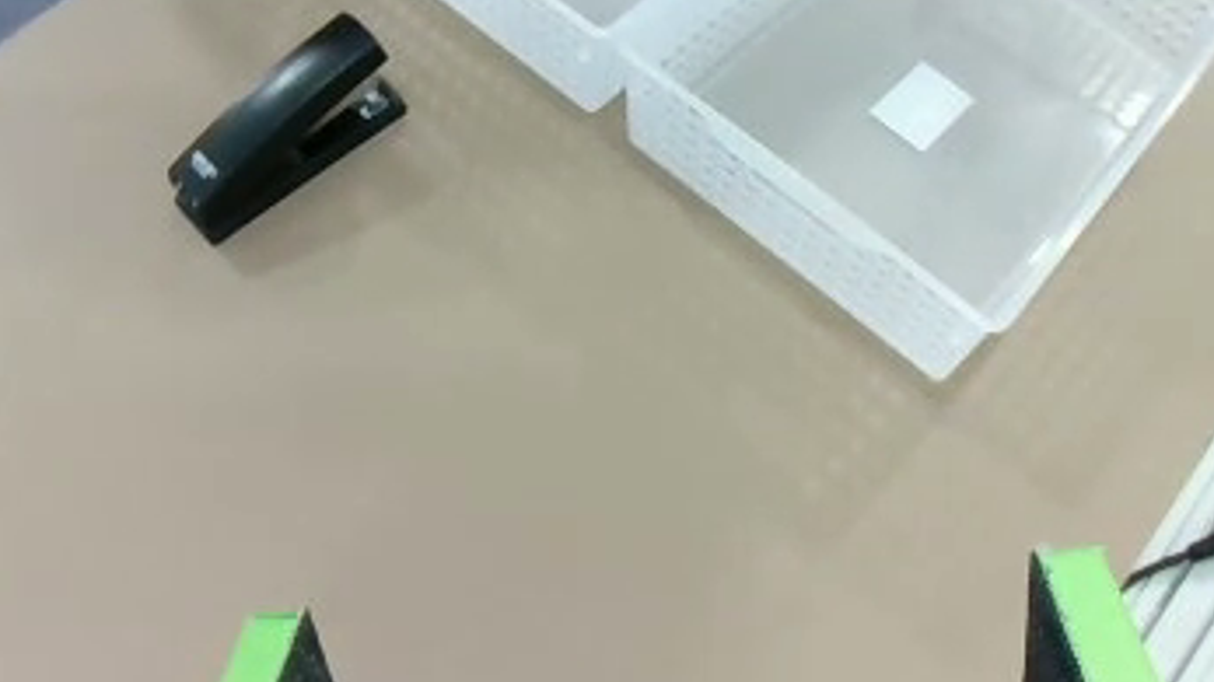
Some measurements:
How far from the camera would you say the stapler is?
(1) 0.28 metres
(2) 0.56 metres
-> (2)
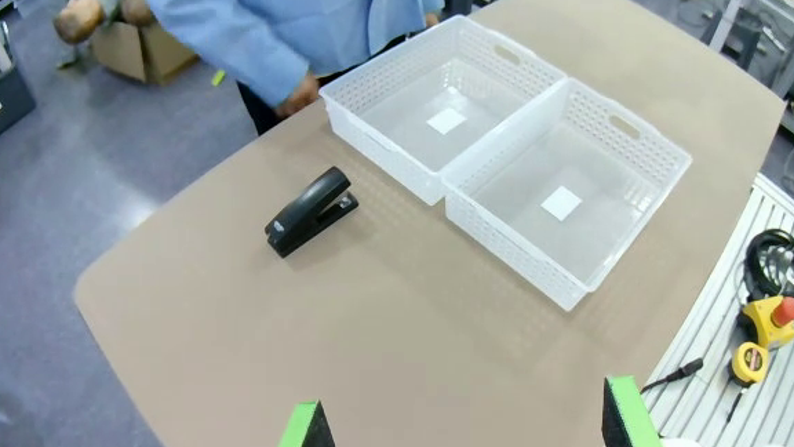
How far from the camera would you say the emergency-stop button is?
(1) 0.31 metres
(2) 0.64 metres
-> (2)
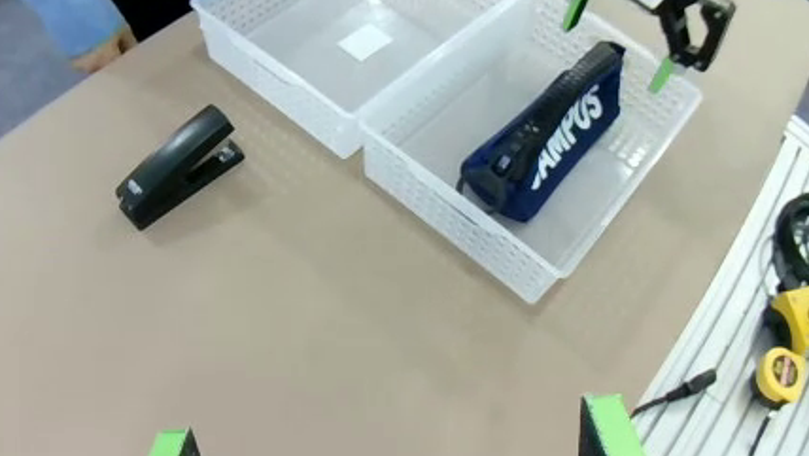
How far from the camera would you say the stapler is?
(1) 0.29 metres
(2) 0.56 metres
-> (2)
